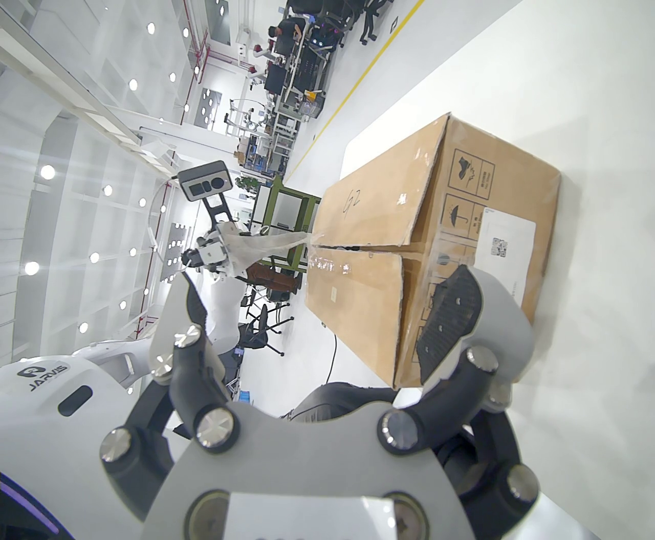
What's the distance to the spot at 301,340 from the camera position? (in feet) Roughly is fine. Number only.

9

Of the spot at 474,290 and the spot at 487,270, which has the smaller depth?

spot at 474,290

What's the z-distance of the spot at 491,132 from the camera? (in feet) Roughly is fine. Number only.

1

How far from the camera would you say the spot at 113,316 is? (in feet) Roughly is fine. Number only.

17

